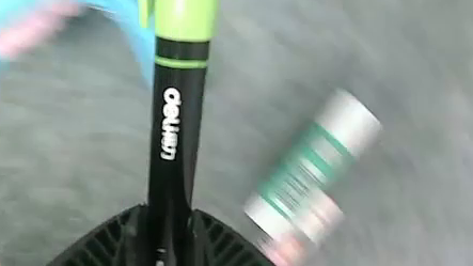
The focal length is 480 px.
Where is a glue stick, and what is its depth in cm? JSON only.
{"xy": [346, 126], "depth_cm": 25.7}
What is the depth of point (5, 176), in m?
0.239
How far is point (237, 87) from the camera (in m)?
0.247
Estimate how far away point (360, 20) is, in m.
0.249
